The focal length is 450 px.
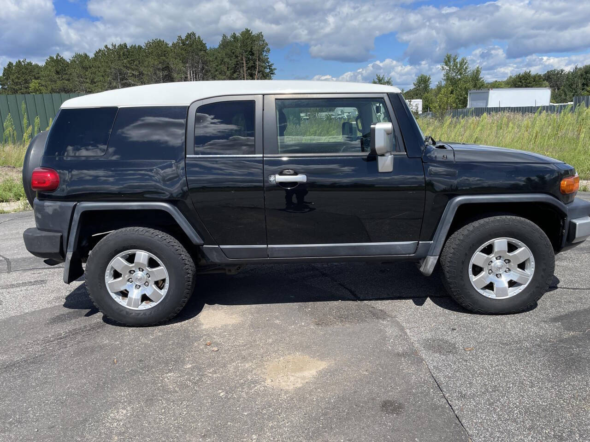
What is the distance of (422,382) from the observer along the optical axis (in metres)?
2.92

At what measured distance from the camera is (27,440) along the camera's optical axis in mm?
2469

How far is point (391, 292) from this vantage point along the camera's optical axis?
177 inches

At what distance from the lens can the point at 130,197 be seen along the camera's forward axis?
363 centimetres

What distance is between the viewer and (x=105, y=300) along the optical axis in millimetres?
3752

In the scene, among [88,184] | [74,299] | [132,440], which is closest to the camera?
[132,440]

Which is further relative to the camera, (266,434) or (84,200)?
(84,200)

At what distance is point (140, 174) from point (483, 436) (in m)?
2.99

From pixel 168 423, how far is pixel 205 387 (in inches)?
15.1

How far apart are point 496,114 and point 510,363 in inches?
602

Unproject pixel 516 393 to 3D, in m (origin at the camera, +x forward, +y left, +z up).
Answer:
(2.77, -1.37, -1.07)

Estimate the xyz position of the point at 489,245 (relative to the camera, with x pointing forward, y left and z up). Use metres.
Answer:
(3.82, -1.67, -0.21)

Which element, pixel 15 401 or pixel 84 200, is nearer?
pixel 15 401

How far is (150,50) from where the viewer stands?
79.9 metres

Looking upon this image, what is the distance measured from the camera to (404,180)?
144 inches

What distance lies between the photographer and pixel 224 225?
3.73 m

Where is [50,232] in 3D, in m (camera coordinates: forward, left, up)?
(3.71, 2.03, -0.10)

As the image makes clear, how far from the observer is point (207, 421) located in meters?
2.59

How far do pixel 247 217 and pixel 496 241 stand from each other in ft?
6.87

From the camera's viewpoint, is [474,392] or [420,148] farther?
[420,148]

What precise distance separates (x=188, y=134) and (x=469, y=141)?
11.9 m

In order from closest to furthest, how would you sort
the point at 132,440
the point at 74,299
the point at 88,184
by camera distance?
the point at 132,440 → the point at 88,184 → the point at 74,299

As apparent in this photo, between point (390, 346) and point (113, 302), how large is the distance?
2.30 metres
